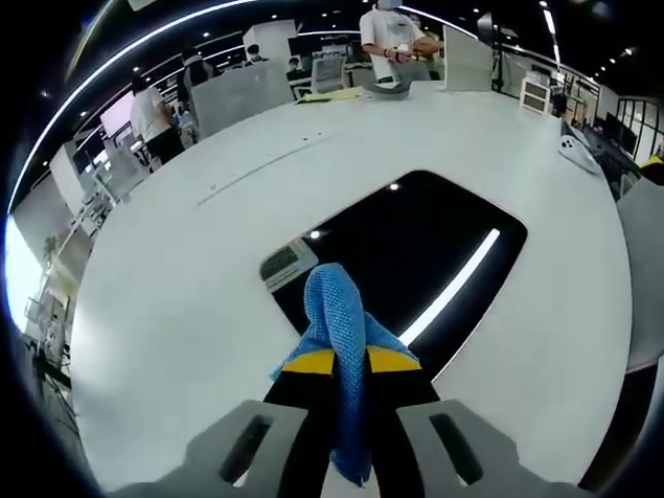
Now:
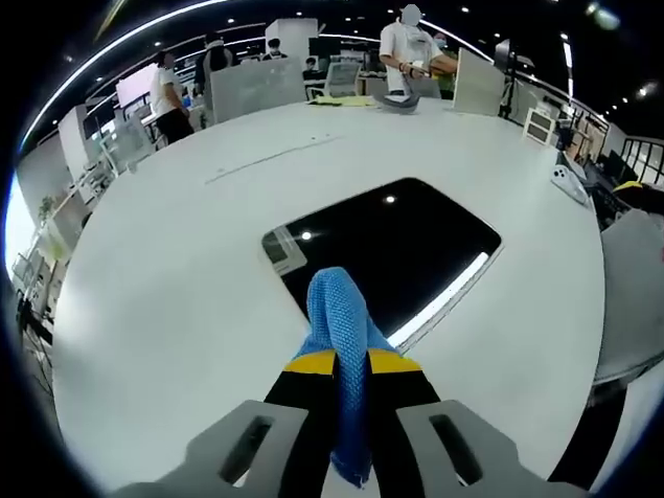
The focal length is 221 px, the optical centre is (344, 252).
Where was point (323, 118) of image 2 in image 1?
[314, 116]
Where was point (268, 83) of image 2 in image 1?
[252, 89]
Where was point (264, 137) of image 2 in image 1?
[254, 145]
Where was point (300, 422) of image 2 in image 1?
on the gripper
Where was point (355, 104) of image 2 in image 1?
[344, 97]
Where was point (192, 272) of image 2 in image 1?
[196, 306]
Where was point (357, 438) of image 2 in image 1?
on the gripper
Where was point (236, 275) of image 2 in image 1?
[241, 306]
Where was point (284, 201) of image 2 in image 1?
[283, 214]
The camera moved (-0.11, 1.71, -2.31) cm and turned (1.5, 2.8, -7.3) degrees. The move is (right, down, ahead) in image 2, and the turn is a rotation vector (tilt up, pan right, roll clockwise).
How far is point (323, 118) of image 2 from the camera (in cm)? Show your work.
Same point in image 1: (314, 116)
Lens distortion: too large to triangulate
Depth ≈ 56.2 cm
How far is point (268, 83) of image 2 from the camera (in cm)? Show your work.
Same point in image 1: (252, 89)
Lens distortion: too large to triangulate
Depth ≈ 77.3 cm
